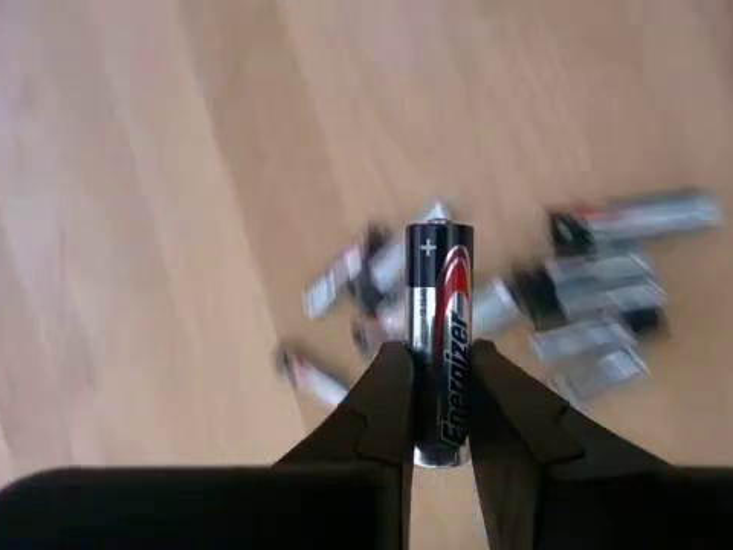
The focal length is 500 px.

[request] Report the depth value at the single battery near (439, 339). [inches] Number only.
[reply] 3.6
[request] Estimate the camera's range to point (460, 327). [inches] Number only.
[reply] 3.6
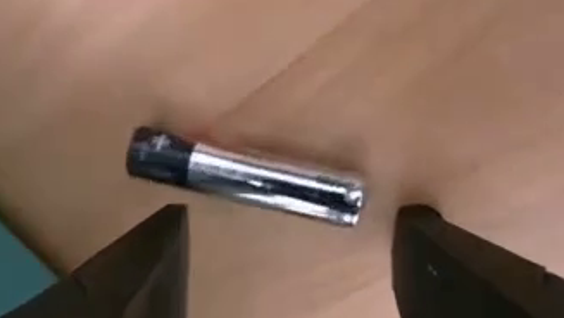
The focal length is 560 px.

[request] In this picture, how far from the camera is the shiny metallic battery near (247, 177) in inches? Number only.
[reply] 4.0
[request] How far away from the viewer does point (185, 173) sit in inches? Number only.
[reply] 4.0
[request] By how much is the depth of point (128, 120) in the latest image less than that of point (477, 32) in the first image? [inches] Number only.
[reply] 2.9
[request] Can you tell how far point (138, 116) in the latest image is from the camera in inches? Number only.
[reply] 4.2
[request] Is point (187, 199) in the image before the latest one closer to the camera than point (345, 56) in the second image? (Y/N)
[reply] N.
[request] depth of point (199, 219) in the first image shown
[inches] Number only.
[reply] 9.2
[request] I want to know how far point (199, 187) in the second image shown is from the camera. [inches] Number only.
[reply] 4.1
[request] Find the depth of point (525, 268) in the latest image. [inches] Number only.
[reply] 3.2
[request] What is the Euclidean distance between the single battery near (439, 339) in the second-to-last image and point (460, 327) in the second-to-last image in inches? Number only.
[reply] 0.2
